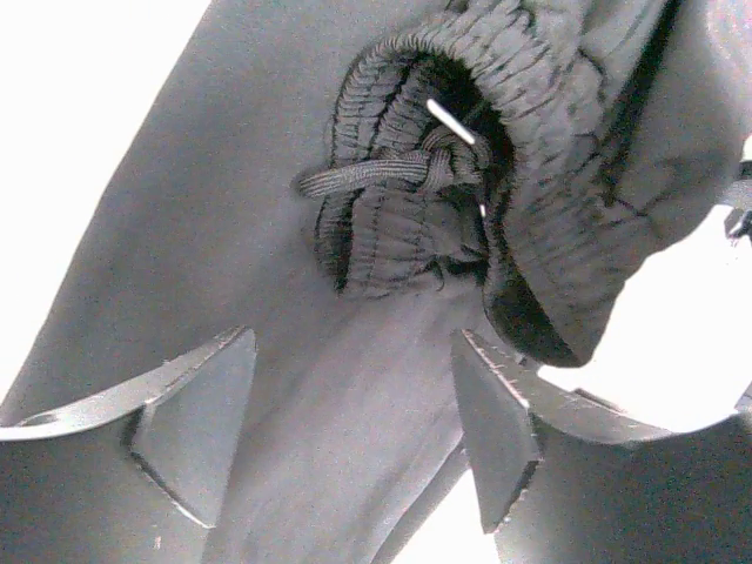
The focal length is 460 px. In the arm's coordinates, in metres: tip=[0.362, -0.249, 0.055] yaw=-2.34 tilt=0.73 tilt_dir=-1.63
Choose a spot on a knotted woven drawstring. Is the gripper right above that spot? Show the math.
Knotted woven drawstring: pixel (376, 174)
Going straight down, the gripper lands at: (298, 295)
Error right in the image ~ 0.025 m
Error up in the image ~ 0.046 m
Image right, in the arm's axes = (cos(yaw), sin(yaw)) = (cos(-2.34), sin(-2.34)) = (-0.696, -0.718)
Image up, in the arm's axes = (-sin(yaw), cos(yaw)) = (0.718, -0.696)
Move = error right * image right + error up * image up = 0.025 * (-0.696, -0.718) + 0.046 * (0.718, -0.696) = (0.016, -0.050) m
Target = tip + move = (0.362, -0.249) + (0.016, -0.050) = (0.378, -0.299) m
Length of the move = sqrt(0.016**2 + (-0.050)**2) = 0.052 m
Lined up (within 0.02 m)? 0.052 >= 0.02, so no
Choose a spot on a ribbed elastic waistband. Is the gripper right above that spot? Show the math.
Ribbed elastic waistband: pixel (529, 106)
Going straight down, the gripper lands at: (298, 295)
Error right in the image ~ 0.051 m
Error up in the image ~ 0.069 m
Image right, in the arm's axes = (cos(yaw), sin(yaw)) = (cos(-2.34), sin(-2.34)) = (-0.696, -0.718)
Image up, in the arm's axes = (-sin(yaw), cos(yaw)) = (0.718, -0.696)
Move = error right * image right + error up * image up = 0.051 * (-0.696, -0.718) + 0.069 * (0.718, -0.696) = (0.014, -0.085) m
Target = tip + move = (0.362, -0.249) + (0.014, -0.085) = (0.376, -0.334) m
Length of the move = sqrt(0.014**2 + (-0.085)**2) = 0.086 m
Lined up (within 0.02 m)? 0.086 >= 0.02, so no
